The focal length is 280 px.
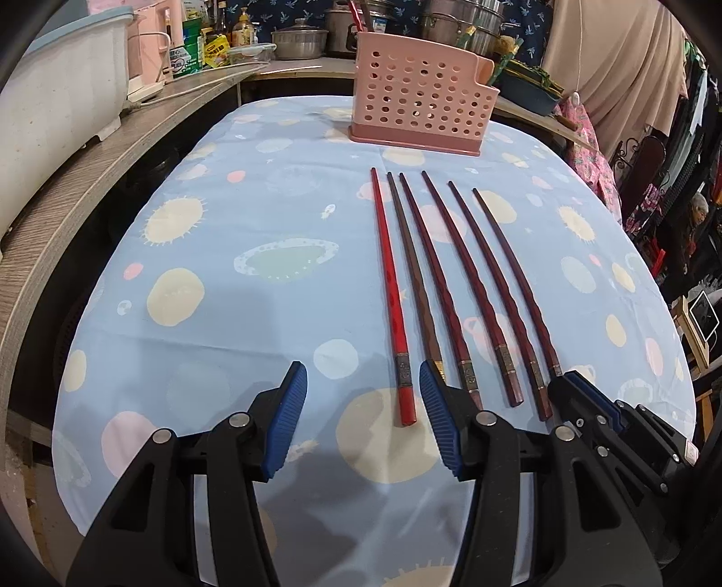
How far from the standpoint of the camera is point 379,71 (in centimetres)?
24.0

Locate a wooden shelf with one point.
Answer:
(90, 180)

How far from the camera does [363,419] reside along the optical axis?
13.3 centimetres

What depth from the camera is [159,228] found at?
7.77 inches

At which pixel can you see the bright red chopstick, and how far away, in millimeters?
(390,289), 180 millimeters

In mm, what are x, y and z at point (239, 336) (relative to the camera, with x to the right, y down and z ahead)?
(-72, 26, 152)

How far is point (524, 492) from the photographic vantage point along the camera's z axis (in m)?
0.11

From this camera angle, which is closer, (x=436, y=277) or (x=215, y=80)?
(x=436, y=277)

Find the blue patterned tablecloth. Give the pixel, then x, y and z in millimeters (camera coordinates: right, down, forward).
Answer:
[225, 280], at (-93, -8, 174)

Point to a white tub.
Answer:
(54, 104)

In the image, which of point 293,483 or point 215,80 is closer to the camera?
point 293,483

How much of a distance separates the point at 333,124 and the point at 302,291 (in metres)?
0.29

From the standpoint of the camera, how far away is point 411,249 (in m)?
0.20

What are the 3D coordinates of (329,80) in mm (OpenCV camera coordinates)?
(-79, -513, 523)

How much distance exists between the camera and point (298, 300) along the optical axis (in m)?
0.17

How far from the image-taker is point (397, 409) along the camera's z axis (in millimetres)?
137

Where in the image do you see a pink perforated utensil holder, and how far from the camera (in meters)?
(419,97), 0.265 meters

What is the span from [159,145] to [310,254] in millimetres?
446

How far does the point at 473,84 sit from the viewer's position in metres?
0.25

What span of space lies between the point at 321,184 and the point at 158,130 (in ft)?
0.69

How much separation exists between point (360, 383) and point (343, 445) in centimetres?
3.5

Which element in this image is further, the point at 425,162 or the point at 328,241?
the point at 425,162
